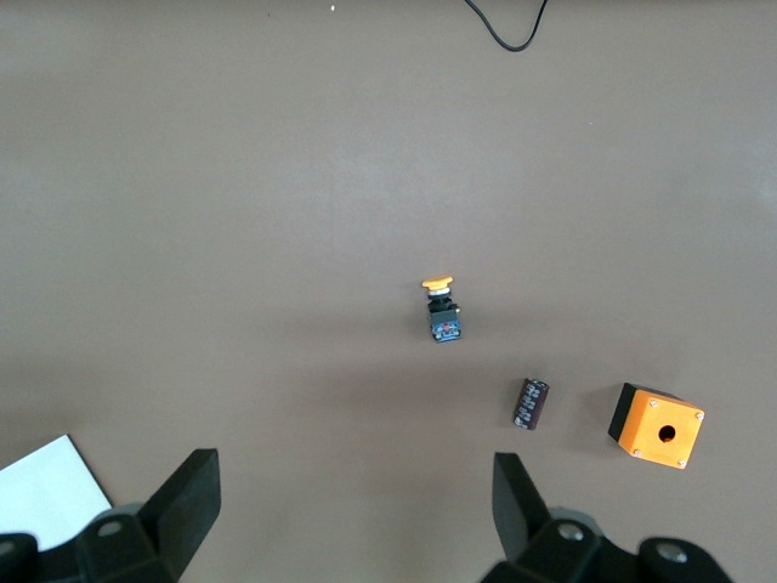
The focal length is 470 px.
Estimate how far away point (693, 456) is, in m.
0.64
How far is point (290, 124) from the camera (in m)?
0.59
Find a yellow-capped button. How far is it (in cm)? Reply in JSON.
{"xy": [440, 311], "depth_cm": 59.2}
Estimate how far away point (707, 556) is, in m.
0.10
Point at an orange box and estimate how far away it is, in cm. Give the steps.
Location: (657, 426)
Edges: (645, 459), (665, 396)
Size in pixels = sqrt((665 - 645)^2 + (459 - 396)^2) = 66 px
True size: about 8.1 cm
Depth = focal length * true size / size in pixels = 470 * 8.1 / 66 = 57.7 cm
